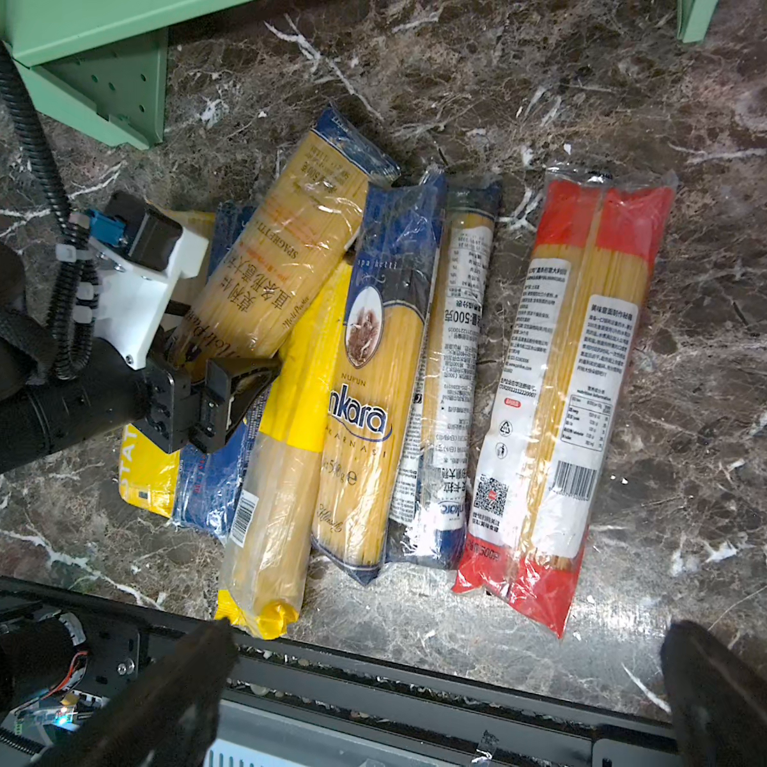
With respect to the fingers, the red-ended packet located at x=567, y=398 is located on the right.
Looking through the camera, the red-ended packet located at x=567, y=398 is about 284 mm away.
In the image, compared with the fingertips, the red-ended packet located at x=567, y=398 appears higher.
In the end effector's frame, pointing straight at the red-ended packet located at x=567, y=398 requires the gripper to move down.
